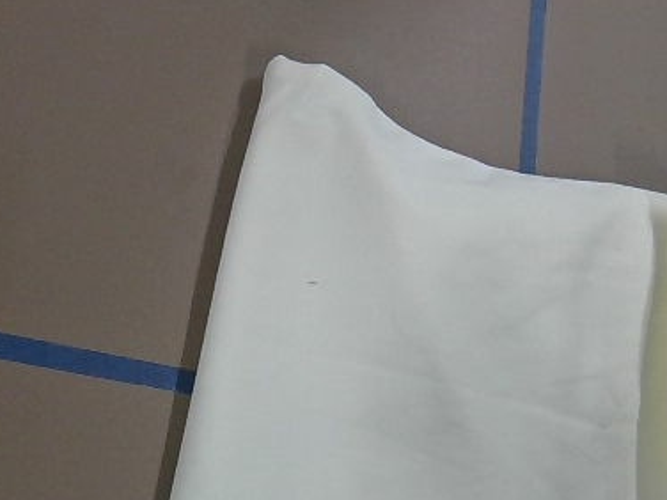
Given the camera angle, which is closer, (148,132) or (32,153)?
(32,153)

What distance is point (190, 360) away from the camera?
0.337 metres

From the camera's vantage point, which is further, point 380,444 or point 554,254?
point 554,254

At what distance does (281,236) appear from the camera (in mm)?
366

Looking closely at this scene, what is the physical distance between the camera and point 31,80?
13.15 inches

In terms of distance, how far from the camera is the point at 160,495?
0.319 m

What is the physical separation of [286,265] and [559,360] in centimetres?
14.9

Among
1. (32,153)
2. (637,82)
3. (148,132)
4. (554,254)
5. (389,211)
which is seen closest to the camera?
(32,153)

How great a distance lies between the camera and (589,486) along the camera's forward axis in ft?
1.329

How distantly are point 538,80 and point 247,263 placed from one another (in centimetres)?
20.0

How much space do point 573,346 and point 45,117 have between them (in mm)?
273

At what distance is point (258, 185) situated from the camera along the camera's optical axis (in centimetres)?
36.6

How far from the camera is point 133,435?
32.0 centimetres

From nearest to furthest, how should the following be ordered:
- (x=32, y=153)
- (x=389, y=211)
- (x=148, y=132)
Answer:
(x=32, y=153)
(x=148, y=132)
(x=389, y=211)

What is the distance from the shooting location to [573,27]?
0.472 metres

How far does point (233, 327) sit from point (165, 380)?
36 mm

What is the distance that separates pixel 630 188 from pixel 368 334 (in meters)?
0.178

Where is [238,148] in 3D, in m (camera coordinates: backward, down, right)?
(-0.369, -0.046, -0.043)

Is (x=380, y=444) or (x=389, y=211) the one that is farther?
(x=389, y=211)

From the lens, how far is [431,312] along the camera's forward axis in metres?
0.391

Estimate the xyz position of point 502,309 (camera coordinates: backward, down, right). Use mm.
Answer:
(-408, 29, 82)

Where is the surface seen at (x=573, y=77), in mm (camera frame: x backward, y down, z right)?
(-464, -94, 130)

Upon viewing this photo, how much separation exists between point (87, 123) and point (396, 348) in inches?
6.63
